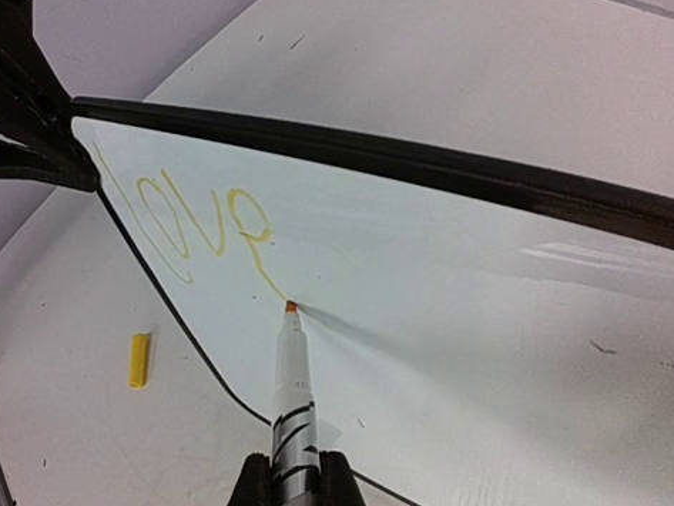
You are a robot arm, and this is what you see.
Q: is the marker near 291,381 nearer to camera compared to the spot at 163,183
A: yes
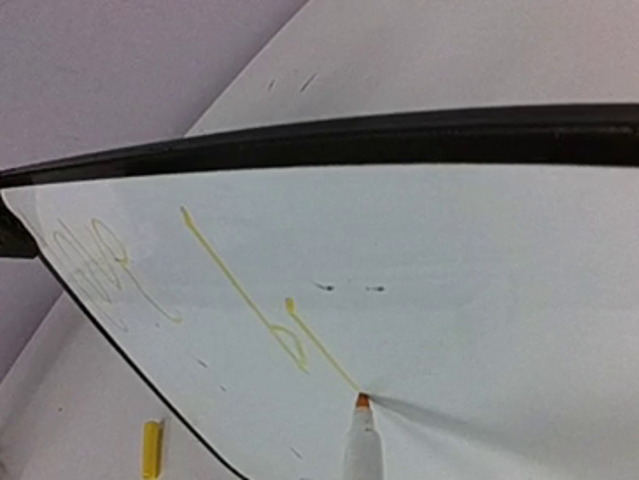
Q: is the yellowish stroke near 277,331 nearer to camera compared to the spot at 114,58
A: yes
